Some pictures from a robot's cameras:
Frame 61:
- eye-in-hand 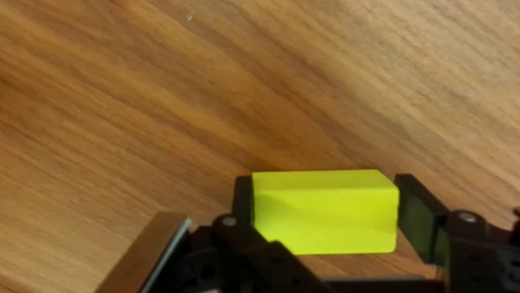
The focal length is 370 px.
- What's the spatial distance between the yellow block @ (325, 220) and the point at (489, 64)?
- About 10.2 centimetres
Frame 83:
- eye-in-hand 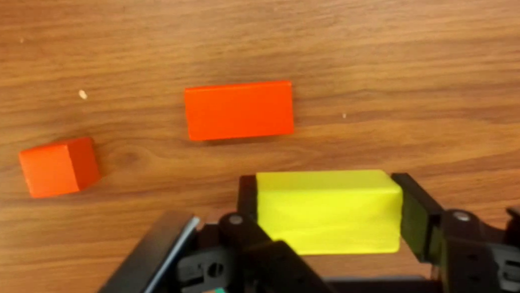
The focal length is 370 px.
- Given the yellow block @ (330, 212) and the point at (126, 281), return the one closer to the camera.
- The point at (126, 281)
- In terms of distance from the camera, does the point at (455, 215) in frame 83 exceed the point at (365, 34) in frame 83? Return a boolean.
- False
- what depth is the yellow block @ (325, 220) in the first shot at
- About 15.0 centimetres
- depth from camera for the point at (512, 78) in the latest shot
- About 22.0 centimetres
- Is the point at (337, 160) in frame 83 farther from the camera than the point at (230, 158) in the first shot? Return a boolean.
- True
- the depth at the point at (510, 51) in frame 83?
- About 21.8 centimetres
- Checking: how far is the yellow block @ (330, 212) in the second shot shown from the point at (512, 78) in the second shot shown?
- About 15.8 centimetres
